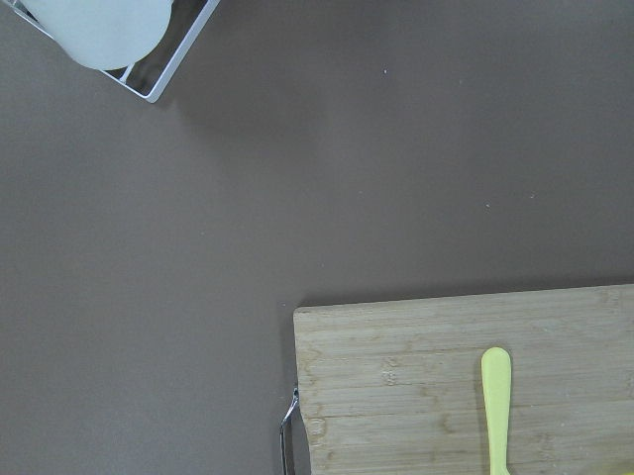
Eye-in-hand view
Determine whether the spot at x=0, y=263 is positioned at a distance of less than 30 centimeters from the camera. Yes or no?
no
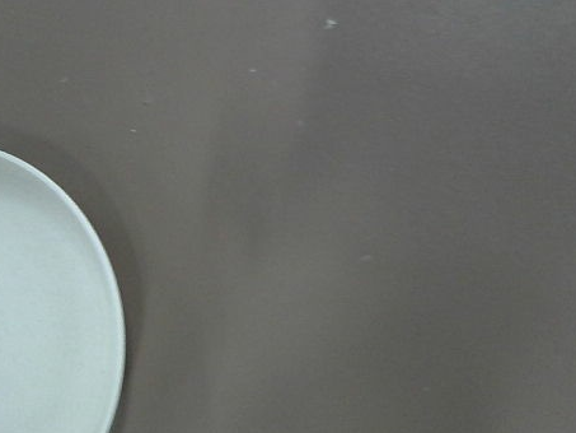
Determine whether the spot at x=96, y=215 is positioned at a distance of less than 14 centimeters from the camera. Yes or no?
no
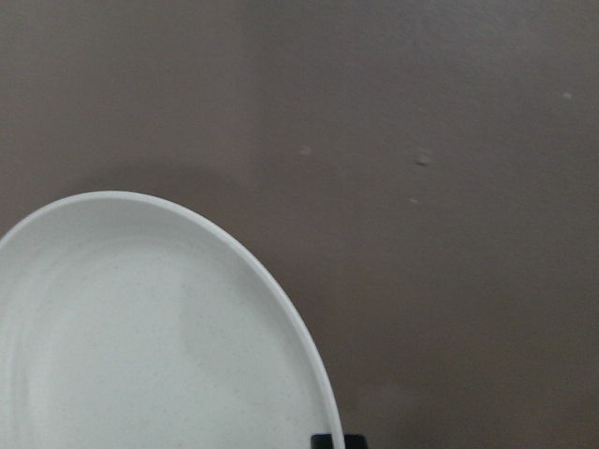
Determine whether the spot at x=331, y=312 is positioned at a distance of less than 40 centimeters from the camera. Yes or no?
yes
